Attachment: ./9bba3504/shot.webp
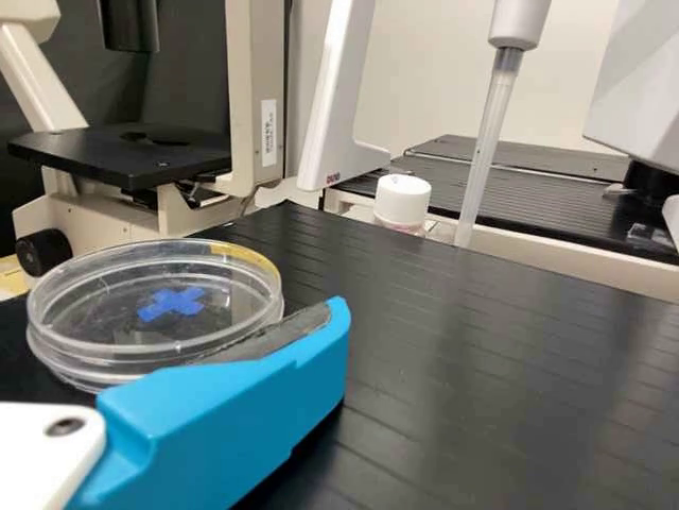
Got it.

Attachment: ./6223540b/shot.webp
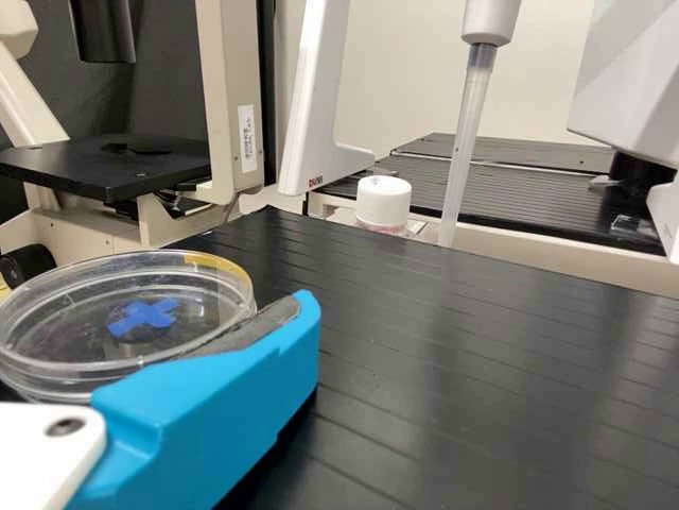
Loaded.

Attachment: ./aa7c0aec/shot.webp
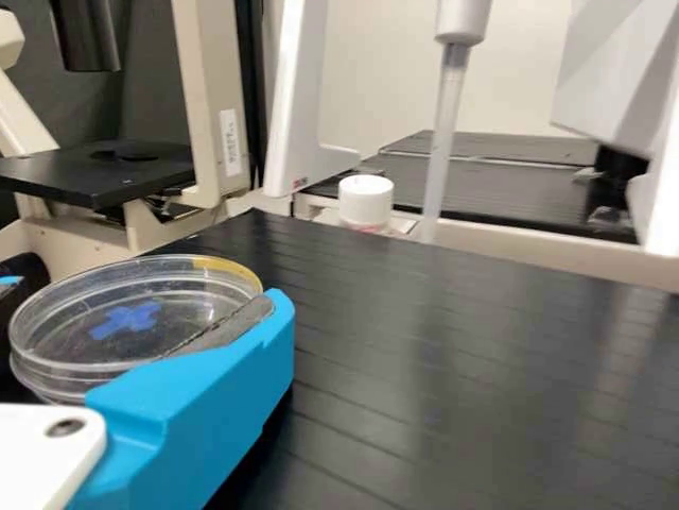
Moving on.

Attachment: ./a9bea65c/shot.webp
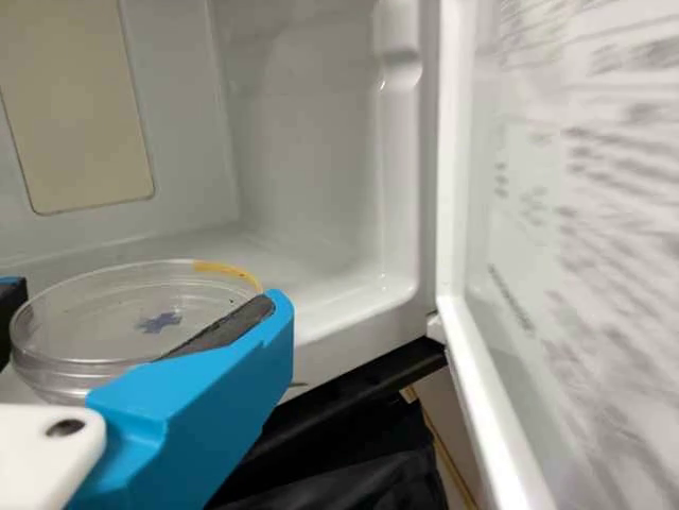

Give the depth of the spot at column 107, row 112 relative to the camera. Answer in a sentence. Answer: From where the picture was taken, the spot at column 107, row 112 is about 40.9 centimeters away.
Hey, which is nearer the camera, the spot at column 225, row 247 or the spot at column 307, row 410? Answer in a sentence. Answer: Comparing how far the spot at column 225, row 247 and the spot at column 307, row 410 are from the camera, the nearer is the spot at column 307, row 410.
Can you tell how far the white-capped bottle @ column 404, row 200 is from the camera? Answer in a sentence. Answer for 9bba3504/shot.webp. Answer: The depth of the white-capped bottle @ column 404, row 200 is 35.5 centimeters.
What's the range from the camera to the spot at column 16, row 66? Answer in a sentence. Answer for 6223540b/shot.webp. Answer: The distance between the lens and the spot at column 16, row 66 is 57.3 centimeters.
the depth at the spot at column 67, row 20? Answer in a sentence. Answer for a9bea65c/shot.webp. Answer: The depth at the spot at column 67, row 20 is 37.2 centimeters.
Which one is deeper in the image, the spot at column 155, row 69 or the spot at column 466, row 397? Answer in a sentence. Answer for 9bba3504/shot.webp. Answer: Between the spot at column 466, row 397 and the spot at column 155, row 69, the more distant from the lens is the spot at column 155, row 69.
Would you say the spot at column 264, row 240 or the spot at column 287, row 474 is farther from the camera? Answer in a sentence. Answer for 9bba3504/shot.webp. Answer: Of the two, the spot at column 264, row 240 and the spot at column 287, row 474, the farther is the spot at column 264, row 240.
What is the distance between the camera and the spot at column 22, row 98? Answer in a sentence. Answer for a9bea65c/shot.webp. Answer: The depth at the spot at column 22, row 98 is 37.1 centimeters.
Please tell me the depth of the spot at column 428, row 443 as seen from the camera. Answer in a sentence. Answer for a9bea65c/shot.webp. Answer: The z-distance from the camera to the spot at column 428, row 443 is 30.7 centimeters.
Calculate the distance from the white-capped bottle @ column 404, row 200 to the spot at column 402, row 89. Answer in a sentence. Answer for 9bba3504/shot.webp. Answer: The segment joining the white-capped bottle @ column 404, row 200 and the spot at column 402, row 89 has a length of 97.1 centimeters.
